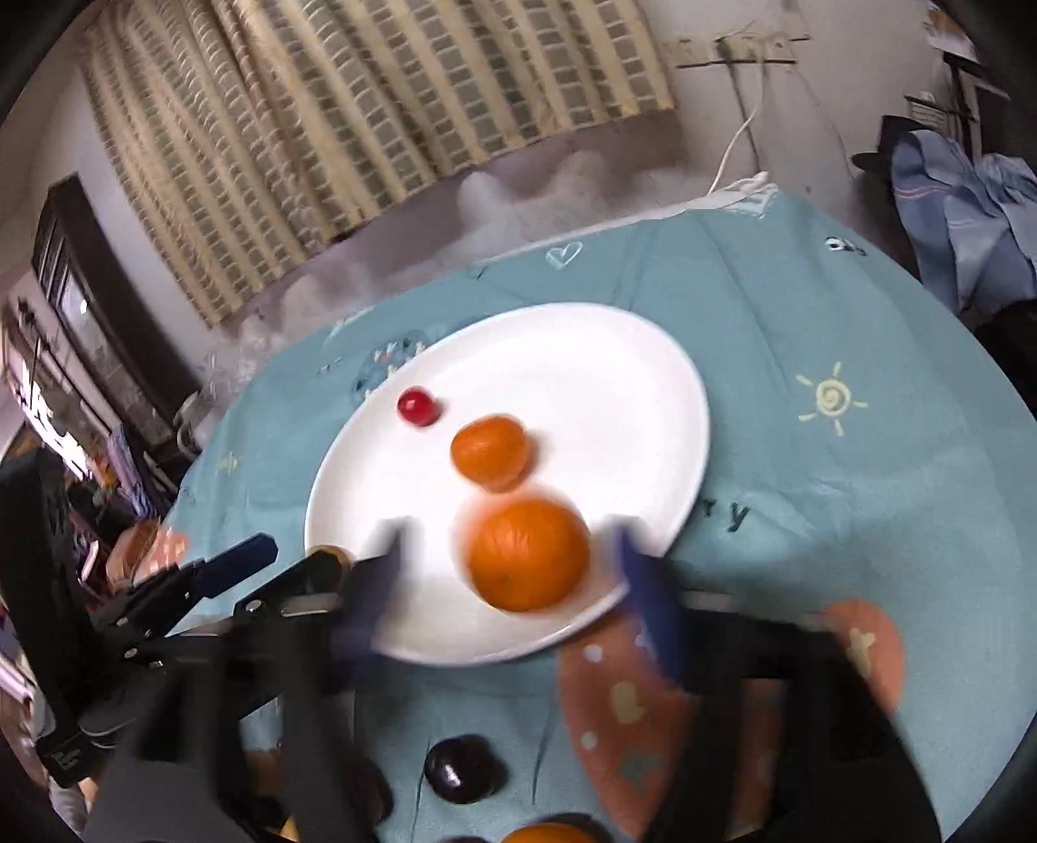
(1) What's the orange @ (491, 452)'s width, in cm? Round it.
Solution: About 4 centimeters, judging by the image.
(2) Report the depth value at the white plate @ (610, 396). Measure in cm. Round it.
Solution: Somewhere near 24 centimeters.
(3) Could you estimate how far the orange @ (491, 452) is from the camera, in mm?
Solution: Maybe 212 millimeters.
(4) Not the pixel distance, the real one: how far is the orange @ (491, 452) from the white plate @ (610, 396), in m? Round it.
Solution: Best guess: 0.08 meters.
